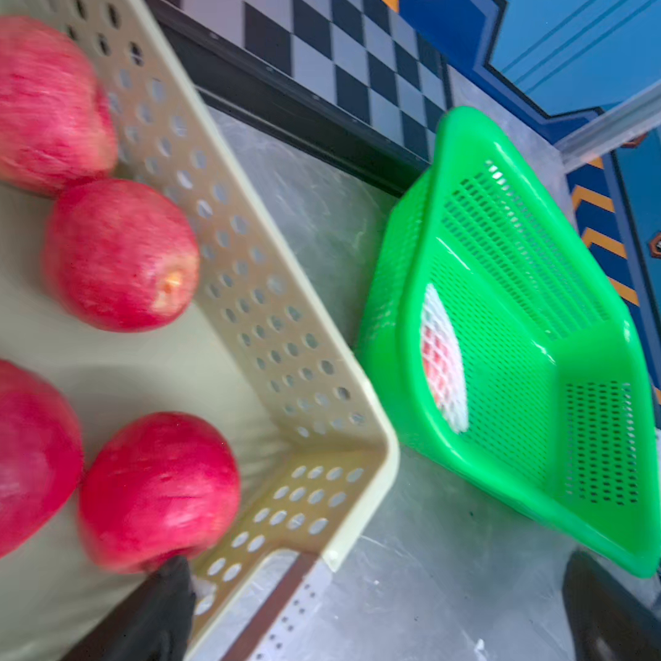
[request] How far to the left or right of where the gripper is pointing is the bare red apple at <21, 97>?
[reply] 132 millimeters left, roughly.
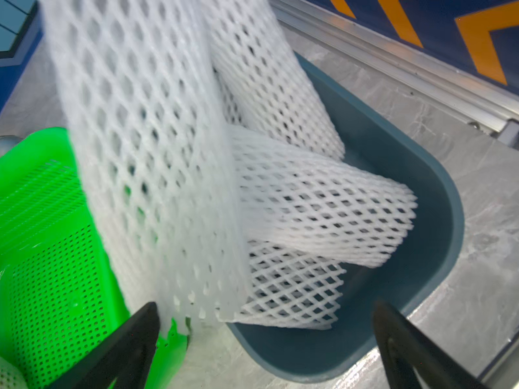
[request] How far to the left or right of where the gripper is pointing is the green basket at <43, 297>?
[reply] 311 millimeters left, roughly.
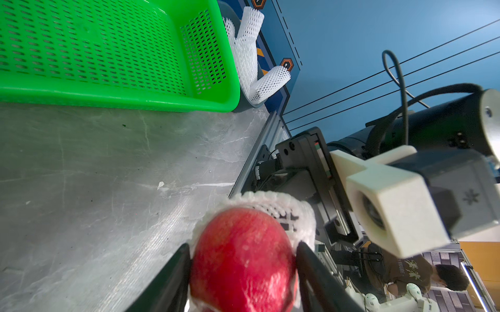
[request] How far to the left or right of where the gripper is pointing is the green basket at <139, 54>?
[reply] 169 millimeters left, roughly.
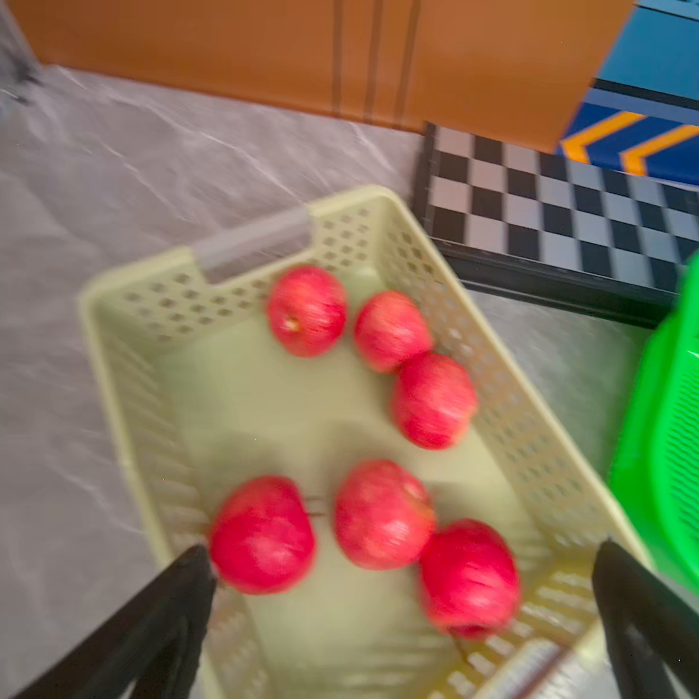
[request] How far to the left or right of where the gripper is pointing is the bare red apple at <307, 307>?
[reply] 69 millimeters left, roughly.
